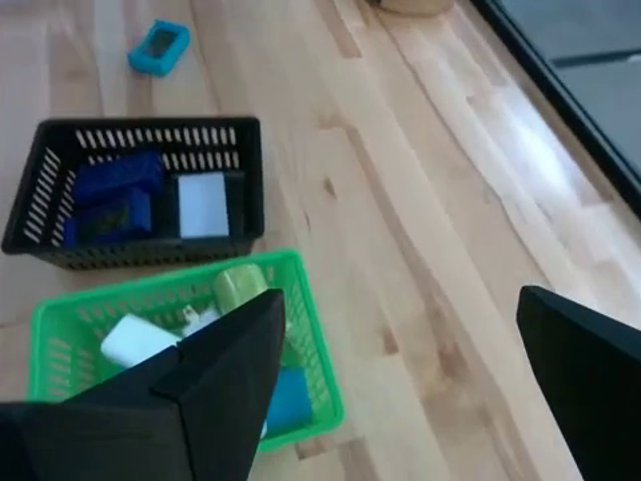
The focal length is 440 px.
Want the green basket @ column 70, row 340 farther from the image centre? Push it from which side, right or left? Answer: Right.
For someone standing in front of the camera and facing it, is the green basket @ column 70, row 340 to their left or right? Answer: Right.
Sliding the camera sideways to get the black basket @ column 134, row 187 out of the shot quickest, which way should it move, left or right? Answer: Right.
